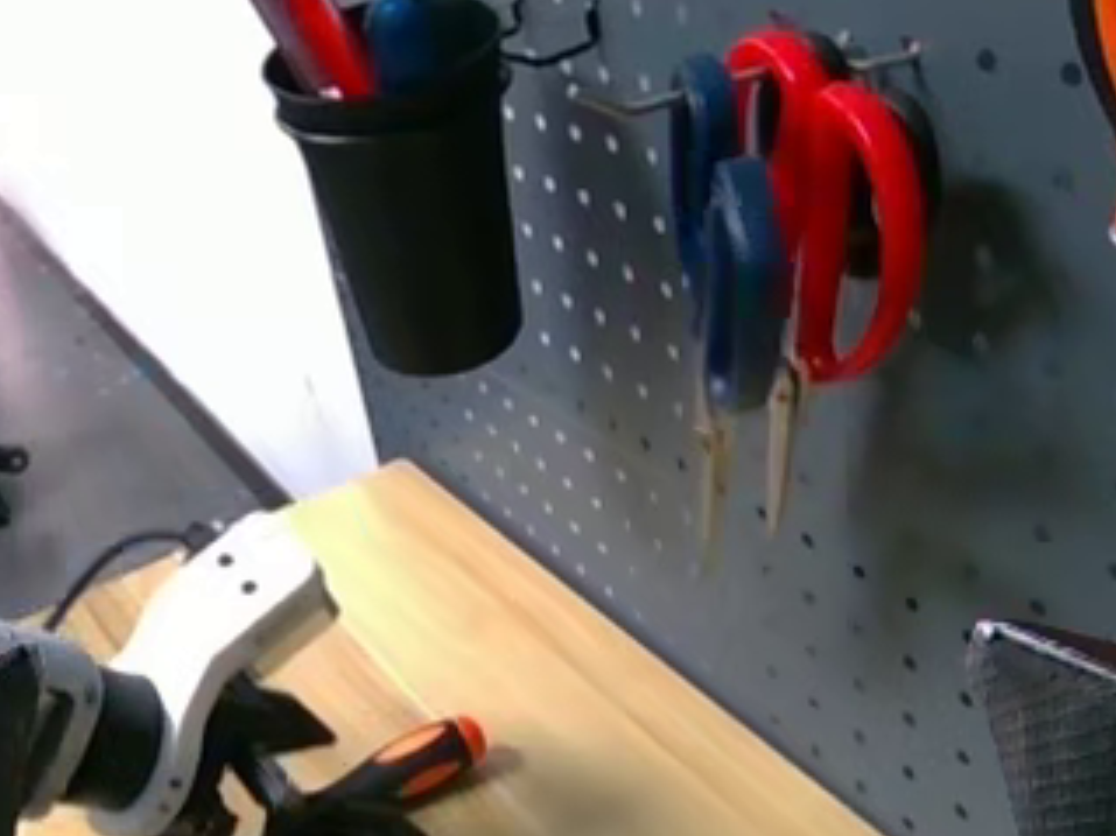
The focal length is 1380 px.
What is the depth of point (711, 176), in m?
0.33
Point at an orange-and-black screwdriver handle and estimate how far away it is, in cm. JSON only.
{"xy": [428, 757], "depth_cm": 55.9}
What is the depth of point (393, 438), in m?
0.83
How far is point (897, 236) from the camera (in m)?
0.32
